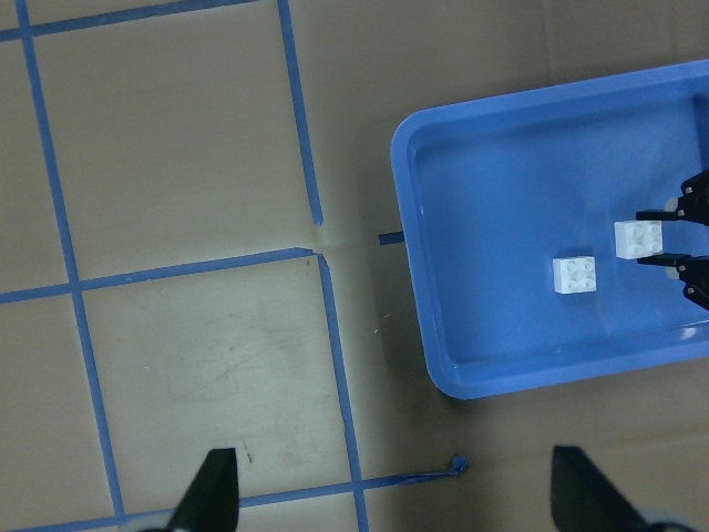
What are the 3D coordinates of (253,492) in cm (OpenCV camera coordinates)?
(-10.5, 22.6, 51.6)

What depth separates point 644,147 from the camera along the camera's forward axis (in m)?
0.489

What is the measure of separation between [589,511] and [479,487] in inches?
17.09

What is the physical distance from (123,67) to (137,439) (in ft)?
1.182

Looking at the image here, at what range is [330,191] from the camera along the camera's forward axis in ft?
1.613

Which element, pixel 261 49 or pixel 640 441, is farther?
pixel 640 441

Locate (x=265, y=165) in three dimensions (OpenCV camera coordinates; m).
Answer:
(-0.088, -0.098, 0.489)

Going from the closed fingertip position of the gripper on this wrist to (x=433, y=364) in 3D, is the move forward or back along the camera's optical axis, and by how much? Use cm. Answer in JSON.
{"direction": "forward", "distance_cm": 31.6}

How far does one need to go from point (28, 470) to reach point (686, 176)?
2.325 feet

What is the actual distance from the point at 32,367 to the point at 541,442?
50.9 centimetres

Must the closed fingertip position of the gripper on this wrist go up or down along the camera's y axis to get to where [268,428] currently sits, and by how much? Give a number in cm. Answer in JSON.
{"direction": "down", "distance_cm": 10.2}

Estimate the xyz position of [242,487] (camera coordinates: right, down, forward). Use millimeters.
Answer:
(-116, 220, 516)

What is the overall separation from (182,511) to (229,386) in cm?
41.0

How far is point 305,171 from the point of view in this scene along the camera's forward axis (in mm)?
490

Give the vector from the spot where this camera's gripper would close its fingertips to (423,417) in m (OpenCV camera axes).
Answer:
(0.053, 0.091, 0.351)

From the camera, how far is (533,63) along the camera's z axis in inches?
19.03

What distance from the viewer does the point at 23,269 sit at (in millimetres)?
496

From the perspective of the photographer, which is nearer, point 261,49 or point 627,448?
point 261,49

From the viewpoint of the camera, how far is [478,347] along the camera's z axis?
1.660 feet

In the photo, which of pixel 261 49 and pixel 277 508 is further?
pixel 277 508

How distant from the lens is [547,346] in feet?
1.660

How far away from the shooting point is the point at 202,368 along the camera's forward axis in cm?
50.5

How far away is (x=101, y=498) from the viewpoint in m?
0.516

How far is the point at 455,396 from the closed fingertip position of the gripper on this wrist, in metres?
0.335

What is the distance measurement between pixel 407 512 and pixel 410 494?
1.9 centimetres
